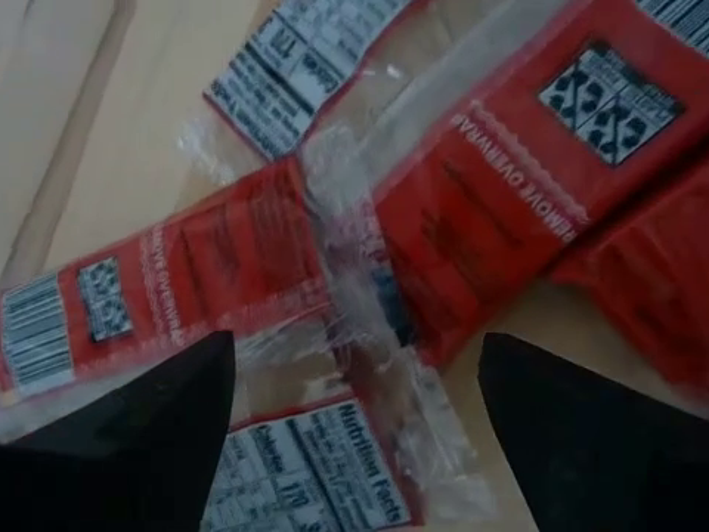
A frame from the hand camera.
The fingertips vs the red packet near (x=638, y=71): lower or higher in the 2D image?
Lower

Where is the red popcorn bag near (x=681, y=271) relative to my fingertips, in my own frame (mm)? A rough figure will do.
Right: 61 millimeters, up: 24 millimeters, back: 9 millimeters

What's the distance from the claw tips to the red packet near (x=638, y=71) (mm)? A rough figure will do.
About 81 millimeters

